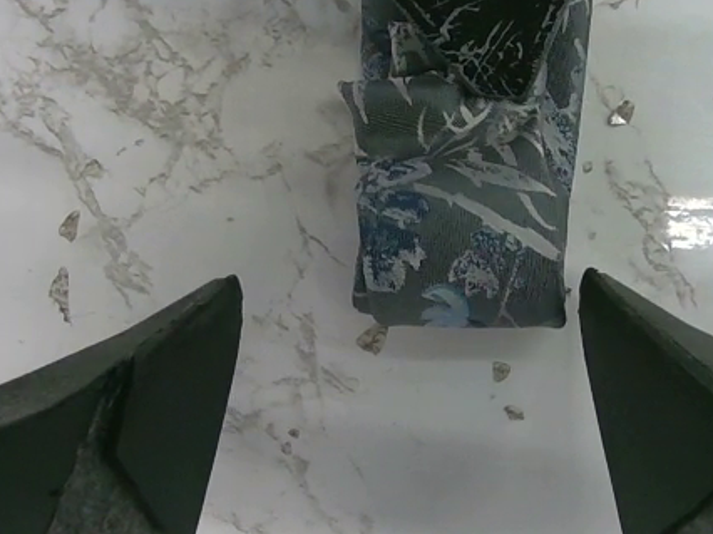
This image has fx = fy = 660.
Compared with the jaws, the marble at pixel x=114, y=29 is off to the left.
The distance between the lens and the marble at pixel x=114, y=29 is 17cm.
